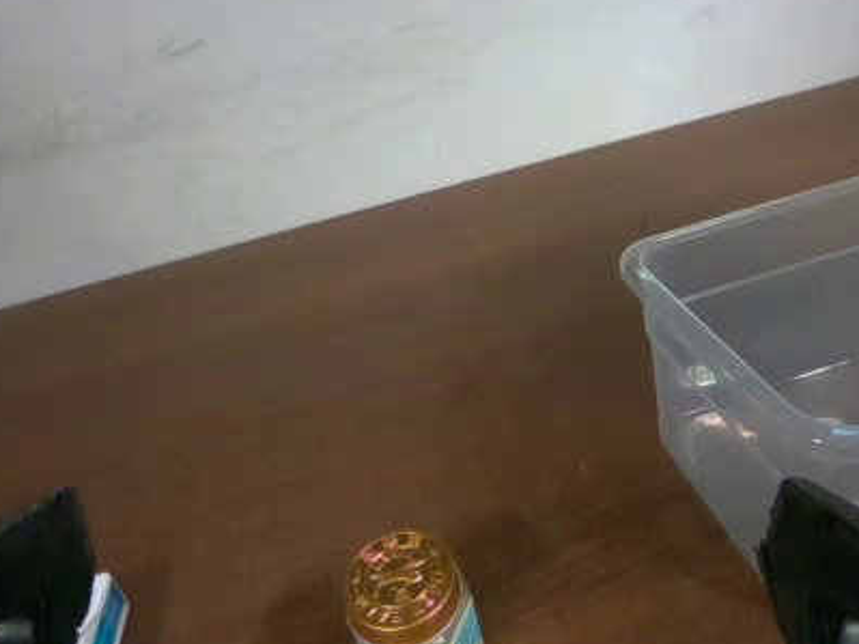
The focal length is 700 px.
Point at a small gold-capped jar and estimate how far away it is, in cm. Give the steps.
Location: (412, 612)
Opposite edges: (347, 595), (470, 595)
Size in the image = 470 - 347 = 123 px
Real size ≈ 4.0 cm
Depth = focal length · real size / size in the image = 700 · 4.0 / 123 = 22.8 cm
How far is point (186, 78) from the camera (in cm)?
54.8
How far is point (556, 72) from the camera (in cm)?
61.4
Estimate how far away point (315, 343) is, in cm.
45.6
